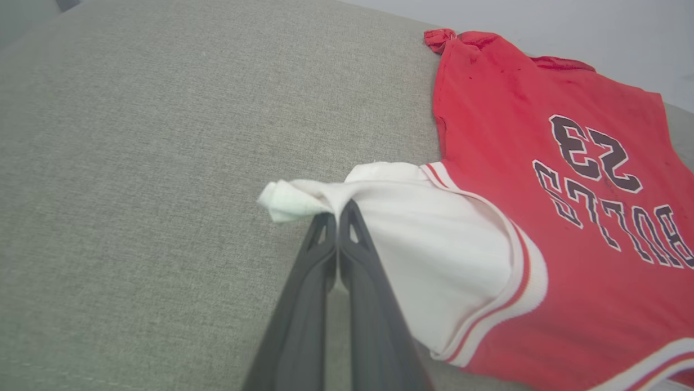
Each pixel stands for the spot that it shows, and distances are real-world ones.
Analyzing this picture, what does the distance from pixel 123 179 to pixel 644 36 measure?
913 mm

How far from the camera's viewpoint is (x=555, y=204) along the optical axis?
0.220m

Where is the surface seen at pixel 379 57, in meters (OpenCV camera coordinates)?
(0.035, -0.151, 0.297)

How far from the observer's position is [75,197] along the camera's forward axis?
165mm

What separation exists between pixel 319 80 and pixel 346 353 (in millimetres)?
220

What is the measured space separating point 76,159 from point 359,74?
0.236 m

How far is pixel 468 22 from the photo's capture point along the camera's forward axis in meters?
0.558

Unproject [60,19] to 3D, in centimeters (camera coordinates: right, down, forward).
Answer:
(-30.5, -18.7, 26.7)

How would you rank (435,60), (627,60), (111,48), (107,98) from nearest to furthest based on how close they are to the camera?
(107,98)
(111,48)
(435,60)
(627,60)

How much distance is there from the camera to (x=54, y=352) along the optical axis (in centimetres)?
13.0

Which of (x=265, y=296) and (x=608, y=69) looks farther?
(x=608, y=69)

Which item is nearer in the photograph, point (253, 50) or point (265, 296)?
point (265, 296)

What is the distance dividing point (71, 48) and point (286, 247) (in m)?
0.281

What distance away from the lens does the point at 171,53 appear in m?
0.245

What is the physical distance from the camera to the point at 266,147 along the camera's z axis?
8.00 inches

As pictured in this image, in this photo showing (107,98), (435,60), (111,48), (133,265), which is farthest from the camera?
(435,60)

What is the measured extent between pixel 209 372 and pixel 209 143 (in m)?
0.144

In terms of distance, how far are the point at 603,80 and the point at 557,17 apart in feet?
0.970

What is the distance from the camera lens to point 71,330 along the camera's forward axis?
13.6 cm

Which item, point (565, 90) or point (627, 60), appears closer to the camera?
point (565, 90)

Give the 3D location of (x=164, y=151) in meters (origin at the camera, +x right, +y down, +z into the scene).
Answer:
(-0.128, -0.031, 0.190)

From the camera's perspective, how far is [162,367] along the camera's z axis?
0.451 feet

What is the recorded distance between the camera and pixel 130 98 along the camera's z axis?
0.208m
